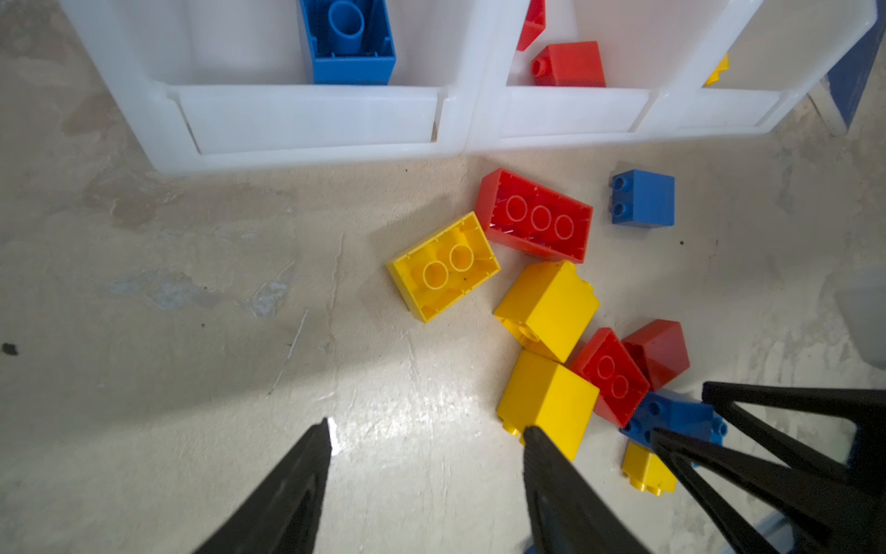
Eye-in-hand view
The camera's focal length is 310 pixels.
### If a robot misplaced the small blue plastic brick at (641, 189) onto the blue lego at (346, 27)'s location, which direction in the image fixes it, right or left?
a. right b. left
a

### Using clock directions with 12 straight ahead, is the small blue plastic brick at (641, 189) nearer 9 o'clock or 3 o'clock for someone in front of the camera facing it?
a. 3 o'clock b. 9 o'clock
b

